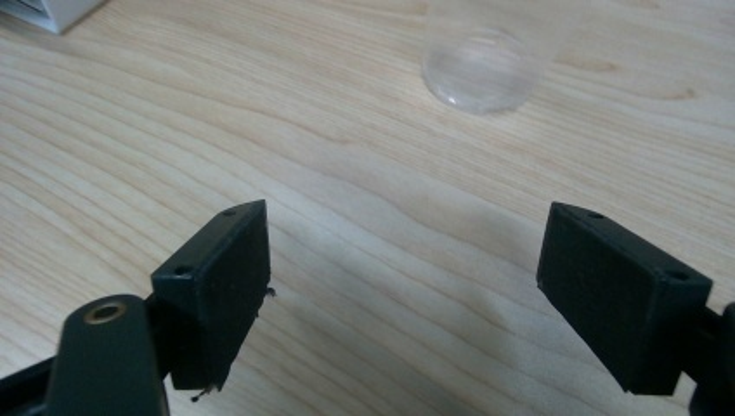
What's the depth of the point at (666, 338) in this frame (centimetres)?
About 6.6cm
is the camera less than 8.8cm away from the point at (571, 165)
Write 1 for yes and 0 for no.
0
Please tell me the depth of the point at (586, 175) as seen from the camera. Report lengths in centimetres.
About 14.0cm
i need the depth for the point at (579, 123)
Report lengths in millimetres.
About 152mm
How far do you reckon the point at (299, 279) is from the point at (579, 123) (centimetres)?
About 12.6cm
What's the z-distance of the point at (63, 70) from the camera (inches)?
About 6.4in
